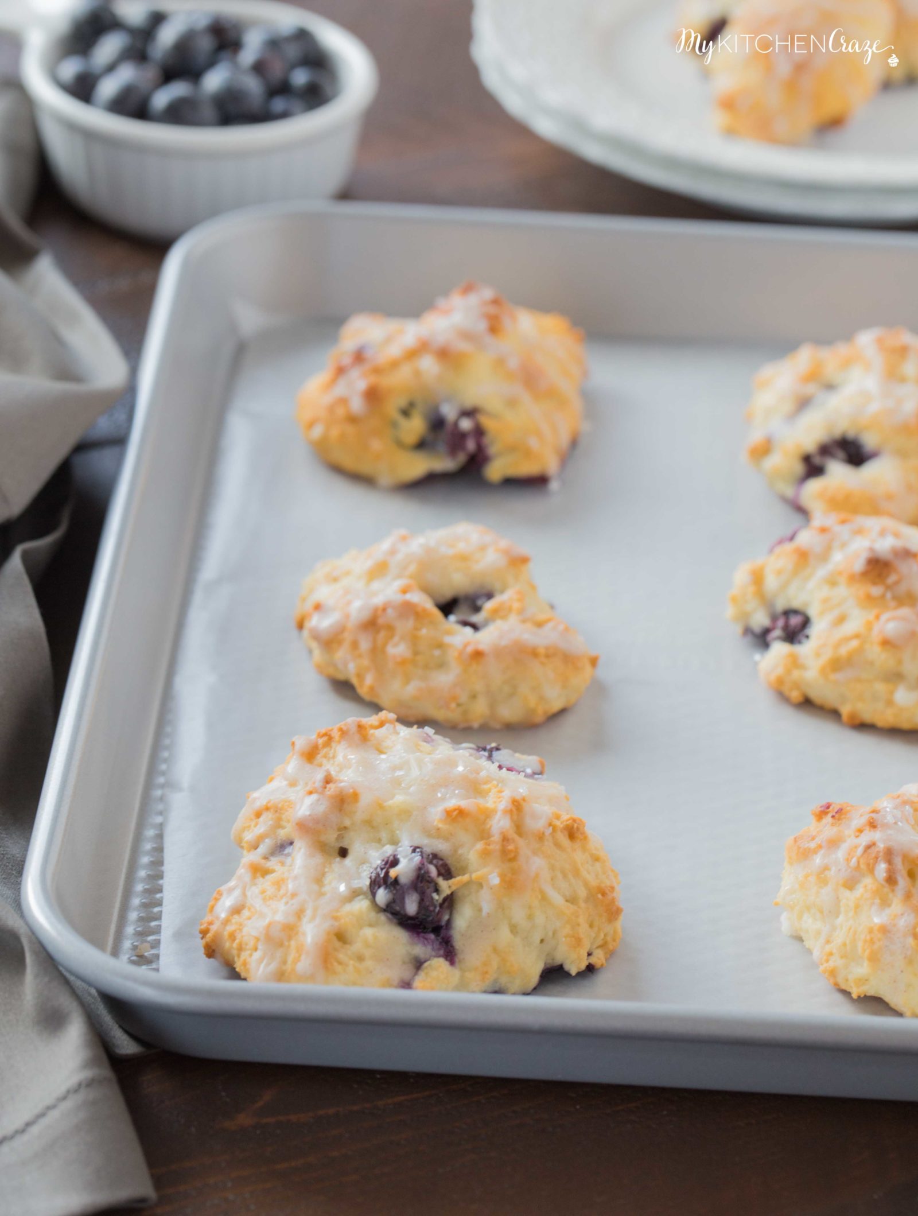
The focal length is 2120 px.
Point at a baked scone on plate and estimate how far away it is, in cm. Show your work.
Position in the image: (412, 867)
Edge pixels: (241, 863), (617, 878)
Size in pixels = sqrt((617 - 241)^2 + (878 - 863)^2) = 376 px
Physical size ≈ 7.3 cm
Depth = focal length * physical size / size in pixels = 2120 * 7.3 / 376 = 41.2 cm
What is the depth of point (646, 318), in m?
0.571
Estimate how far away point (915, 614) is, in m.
0.470
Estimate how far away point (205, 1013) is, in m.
0.380
